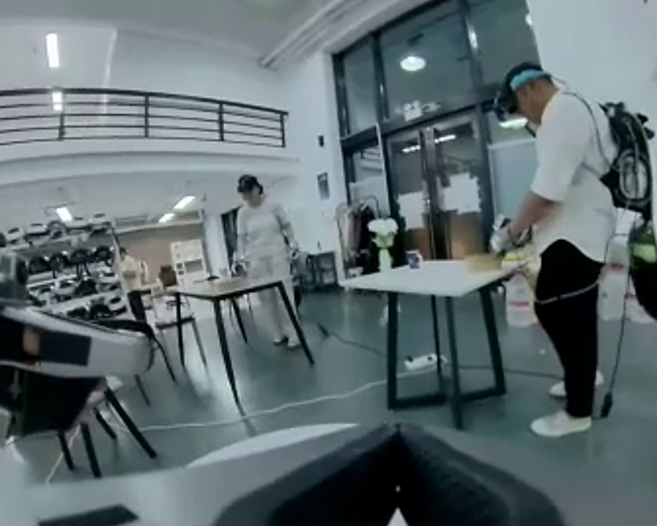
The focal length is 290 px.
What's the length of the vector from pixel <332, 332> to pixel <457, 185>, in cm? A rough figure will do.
254 centimeters

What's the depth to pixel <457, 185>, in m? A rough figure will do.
3.68 meters

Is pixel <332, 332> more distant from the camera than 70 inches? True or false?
true

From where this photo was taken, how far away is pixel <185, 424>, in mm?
1719 millimeters

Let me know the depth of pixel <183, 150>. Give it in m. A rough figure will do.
4.52 meters

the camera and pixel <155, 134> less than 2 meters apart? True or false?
false

